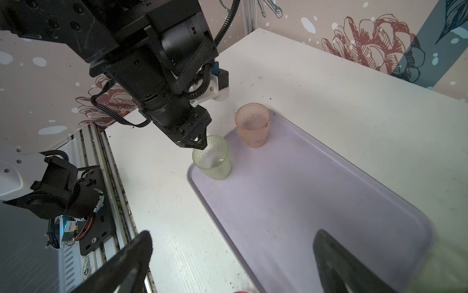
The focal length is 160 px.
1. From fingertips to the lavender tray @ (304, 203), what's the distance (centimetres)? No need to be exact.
26
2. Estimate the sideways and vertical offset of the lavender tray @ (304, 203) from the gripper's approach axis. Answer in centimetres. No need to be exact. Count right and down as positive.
[14, 15]
